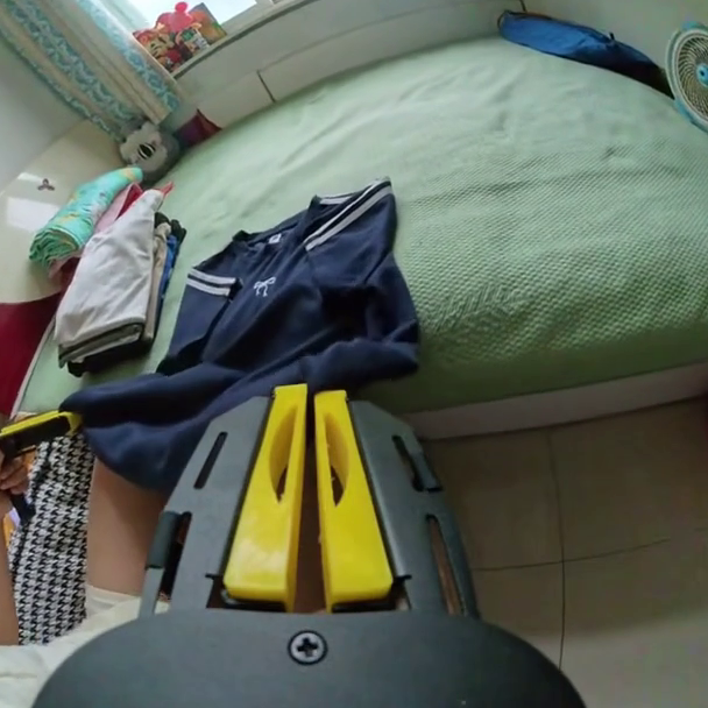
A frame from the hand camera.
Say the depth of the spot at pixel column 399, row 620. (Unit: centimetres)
4 cm
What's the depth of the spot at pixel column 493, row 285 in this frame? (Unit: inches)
14 in
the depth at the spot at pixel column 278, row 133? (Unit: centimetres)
100 cm
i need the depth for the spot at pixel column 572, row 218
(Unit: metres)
0.36 m
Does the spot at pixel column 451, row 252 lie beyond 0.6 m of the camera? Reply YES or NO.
NO
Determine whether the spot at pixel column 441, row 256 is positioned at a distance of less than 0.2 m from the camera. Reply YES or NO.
NO
